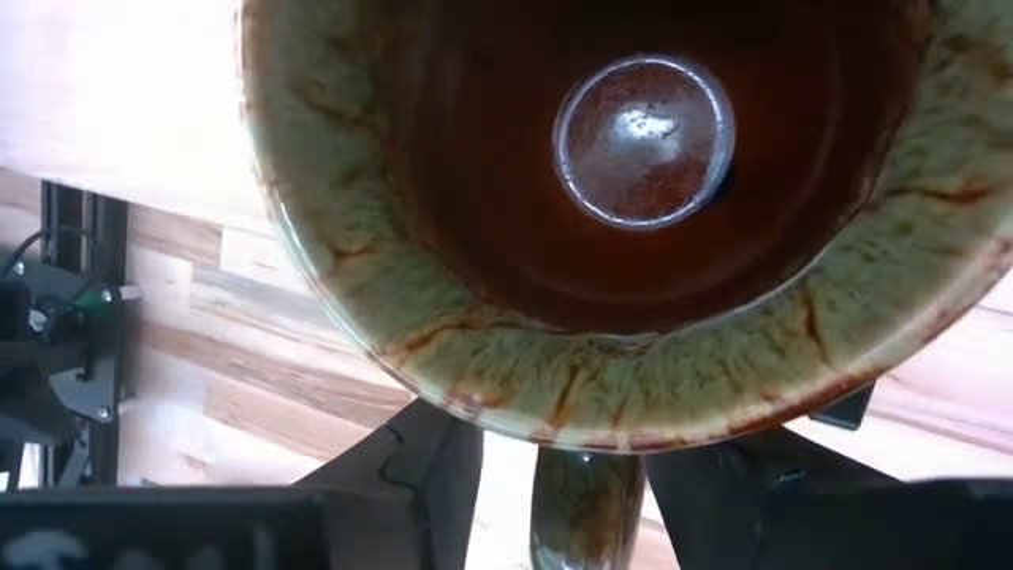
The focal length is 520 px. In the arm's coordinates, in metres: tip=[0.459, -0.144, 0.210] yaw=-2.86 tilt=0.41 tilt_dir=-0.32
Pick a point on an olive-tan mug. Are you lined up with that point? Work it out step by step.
Olive-tan mug: at (475, 357)
Where the gripper would land: (647, 272)
Error right in the picture ~ 0.000 m
Error up in the picture ~ 0.016 m (measured in the arm's xy plane; from this camera angle, the point appears below the landing spot)
Picture right, in the arm's axes = (cos(yaw), sin(yaw)) = (cos(-2.86), sin(-2.86)) = (-0.961, -0.278)
Picture up, in the arm's axes = (-sin(yaw), cos(yaw)) = (0.278, -0.961)
Move = error right * picture right + error up * picture up = 0.000 * (-0.961, -0.278) + 0.016 * (0.278, -0.961) = (0.004, -0.015) m
Target = tip + move = (0.459, -0.144) + (0.004, -0.015) = (0.463, -0.159) m
Length of the move = sqrt(0.004**2 + (-0.015)**2) = 0.016 m
Lined up (within 0.02 m)? 0.016 < 0.02, so yes
